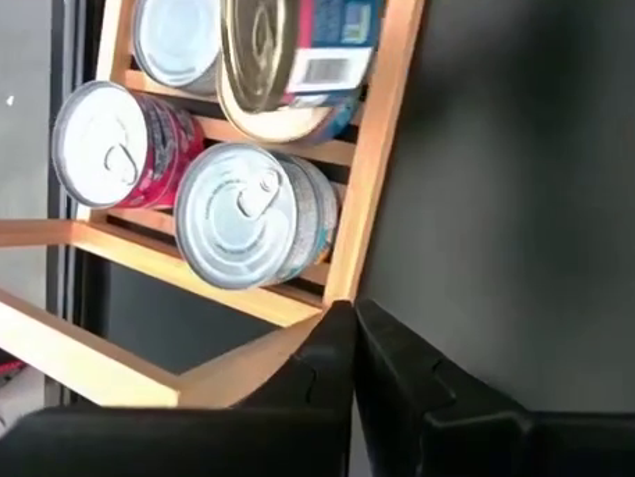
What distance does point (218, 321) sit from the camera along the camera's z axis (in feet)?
1.139

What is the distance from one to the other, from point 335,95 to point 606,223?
163mm

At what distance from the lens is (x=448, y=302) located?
0.903ft

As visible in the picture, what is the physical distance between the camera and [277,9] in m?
0.155

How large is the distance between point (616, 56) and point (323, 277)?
0.203m

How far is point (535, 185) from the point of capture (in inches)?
9.89

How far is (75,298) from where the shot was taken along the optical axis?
1.278 feet

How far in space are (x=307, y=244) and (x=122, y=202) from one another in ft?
0.432

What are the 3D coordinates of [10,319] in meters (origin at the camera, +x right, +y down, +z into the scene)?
(-0.125, 0.033, 0.181)

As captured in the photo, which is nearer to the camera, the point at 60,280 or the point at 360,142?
the point at 360,142

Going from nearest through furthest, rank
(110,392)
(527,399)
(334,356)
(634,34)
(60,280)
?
(334,356)
(110,392)
(634,34)
(527,399)
(60,280)

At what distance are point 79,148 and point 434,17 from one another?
0.243m

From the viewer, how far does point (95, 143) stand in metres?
0.297

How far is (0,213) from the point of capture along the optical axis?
1.794 meters

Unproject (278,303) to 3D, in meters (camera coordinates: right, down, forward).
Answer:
(-0.025, 0.042, 0.289)

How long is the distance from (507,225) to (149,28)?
25.1cm

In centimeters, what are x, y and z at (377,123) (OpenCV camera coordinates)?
(3.6, -6.9, 26.9)

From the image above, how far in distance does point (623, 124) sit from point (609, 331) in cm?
10.9

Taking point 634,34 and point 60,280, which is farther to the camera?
point 60,280

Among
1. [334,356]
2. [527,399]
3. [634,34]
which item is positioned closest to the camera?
[334,356]

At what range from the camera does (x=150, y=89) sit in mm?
352

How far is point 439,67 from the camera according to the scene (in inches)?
10.62
